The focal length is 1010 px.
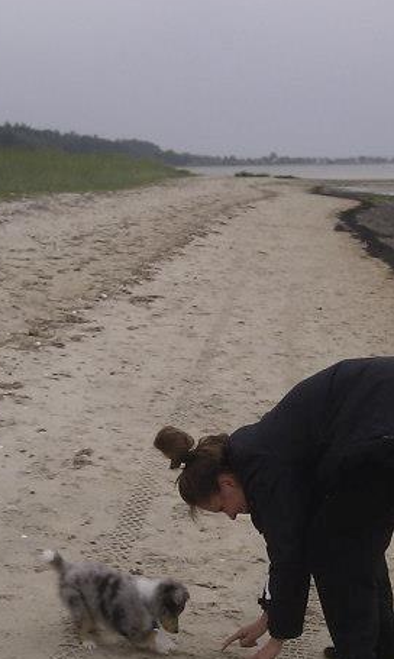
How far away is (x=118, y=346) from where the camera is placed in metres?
9.69

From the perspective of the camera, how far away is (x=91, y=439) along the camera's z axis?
23.3ft

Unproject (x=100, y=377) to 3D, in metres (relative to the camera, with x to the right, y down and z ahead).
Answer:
(-0.82, 0.41, 8.60)

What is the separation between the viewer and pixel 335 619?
13.5 ft

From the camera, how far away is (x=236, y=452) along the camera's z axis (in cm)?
410

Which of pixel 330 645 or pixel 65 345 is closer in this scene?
pixel 330 645

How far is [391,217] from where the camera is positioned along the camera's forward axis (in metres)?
36.5

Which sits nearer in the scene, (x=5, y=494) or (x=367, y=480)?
(x=367, y=480)

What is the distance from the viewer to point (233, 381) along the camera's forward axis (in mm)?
9229

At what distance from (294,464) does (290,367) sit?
236 inches

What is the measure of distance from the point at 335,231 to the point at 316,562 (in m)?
24.5

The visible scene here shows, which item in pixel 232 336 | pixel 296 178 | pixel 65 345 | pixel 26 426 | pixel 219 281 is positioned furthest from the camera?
pixel 296 178

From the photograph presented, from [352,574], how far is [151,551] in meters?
1.75

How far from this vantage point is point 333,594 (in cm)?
409

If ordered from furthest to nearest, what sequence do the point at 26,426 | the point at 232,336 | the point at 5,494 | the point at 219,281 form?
the point at 219,281, the point at 232,336, the point at 26,426, the point at 5,494

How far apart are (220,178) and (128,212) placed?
44.0m

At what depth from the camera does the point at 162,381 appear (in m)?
8.86

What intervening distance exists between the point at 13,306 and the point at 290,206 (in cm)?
2715

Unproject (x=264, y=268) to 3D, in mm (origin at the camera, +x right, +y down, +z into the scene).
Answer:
(1135, -1004, 17363)

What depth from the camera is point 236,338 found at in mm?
11105

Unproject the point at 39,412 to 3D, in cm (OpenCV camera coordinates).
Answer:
(-116, 61, 741)

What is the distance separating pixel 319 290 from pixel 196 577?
416 inches

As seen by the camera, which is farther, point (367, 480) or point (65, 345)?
point (65, 345)
